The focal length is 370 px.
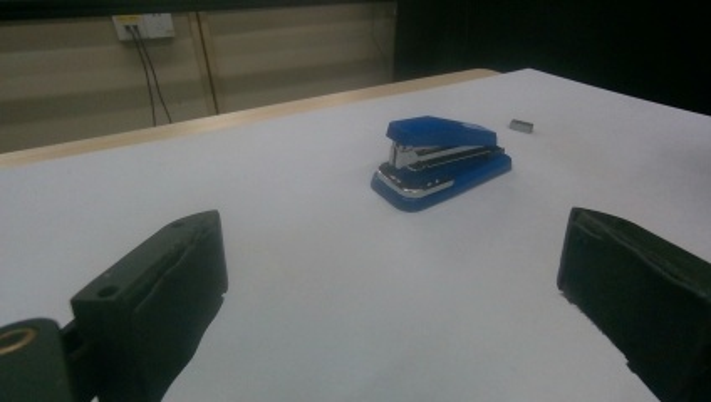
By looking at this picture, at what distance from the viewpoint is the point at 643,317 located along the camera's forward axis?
0.217 feet

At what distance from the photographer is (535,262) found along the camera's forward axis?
24.2 centimetres

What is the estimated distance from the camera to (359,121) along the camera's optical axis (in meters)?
0.431

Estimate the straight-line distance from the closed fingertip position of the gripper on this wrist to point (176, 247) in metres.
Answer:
0.061

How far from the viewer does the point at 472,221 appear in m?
0.276

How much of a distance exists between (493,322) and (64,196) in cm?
33.5

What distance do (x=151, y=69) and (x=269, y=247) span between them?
1.287 m

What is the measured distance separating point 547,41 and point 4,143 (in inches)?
63.30

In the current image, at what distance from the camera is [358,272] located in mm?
232

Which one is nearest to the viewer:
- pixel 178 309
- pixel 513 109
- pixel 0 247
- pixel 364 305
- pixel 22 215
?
pixel 178 309

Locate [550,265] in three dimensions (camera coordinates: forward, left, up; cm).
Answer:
(24.0, -12.9, -4.2)

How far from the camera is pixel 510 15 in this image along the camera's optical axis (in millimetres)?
1062

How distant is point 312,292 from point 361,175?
0.141 meters

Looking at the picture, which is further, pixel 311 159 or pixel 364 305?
pixel 311 159

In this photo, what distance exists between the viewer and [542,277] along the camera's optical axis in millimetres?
231

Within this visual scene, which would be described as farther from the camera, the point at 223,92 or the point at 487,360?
the point at 223,92

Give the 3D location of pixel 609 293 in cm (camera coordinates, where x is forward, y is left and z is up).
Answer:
(7.3, -5.2, -1.9)

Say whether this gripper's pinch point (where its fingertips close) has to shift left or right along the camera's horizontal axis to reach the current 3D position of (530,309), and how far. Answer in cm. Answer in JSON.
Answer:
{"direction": "right", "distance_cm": 9.2}

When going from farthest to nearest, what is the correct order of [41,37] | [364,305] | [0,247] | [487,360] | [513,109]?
[41,37], [513,109], [0,247], [364,305], [487,360]

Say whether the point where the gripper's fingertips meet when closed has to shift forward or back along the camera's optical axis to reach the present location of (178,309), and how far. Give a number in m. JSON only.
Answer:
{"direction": "back", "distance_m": 0.043}

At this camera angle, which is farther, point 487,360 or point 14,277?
point 14,277

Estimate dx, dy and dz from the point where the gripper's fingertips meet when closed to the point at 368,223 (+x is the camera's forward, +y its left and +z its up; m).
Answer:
(0.159, 0.000, -0.009)

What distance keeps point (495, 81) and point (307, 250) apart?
0.464m

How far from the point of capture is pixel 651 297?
0.064 meters

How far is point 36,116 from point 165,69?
1.338 feet

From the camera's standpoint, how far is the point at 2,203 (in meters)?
0.285

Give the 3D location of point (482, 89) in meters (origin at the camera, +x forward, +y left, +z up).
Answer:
(0.534, -0.186, 0.165)
